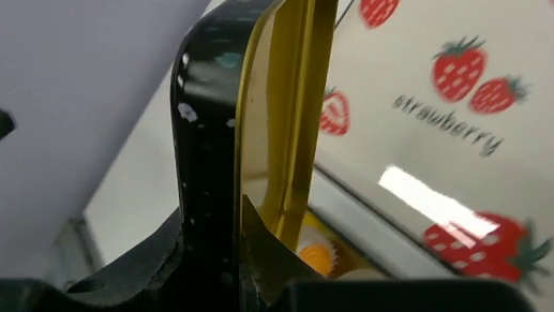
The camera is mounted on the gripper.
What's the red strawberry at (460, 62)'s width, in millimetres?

Around 56 mm.

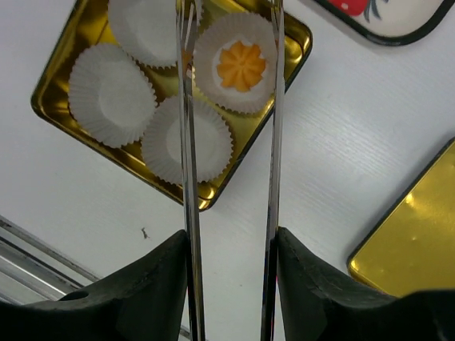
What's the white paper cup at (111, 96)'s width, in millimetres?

Around 80 mm.

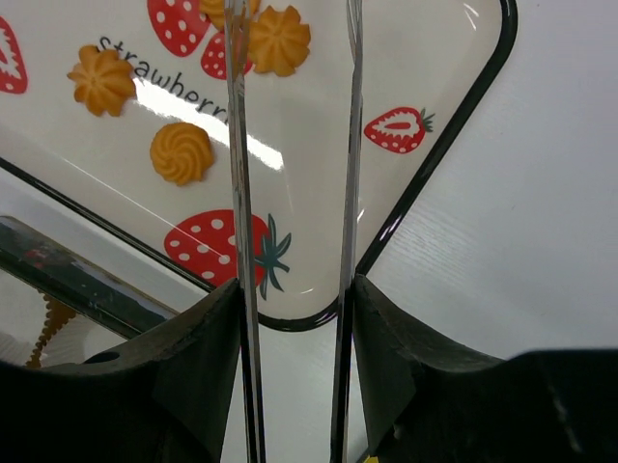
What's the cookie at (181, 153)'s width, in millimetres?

Around 42 mm.

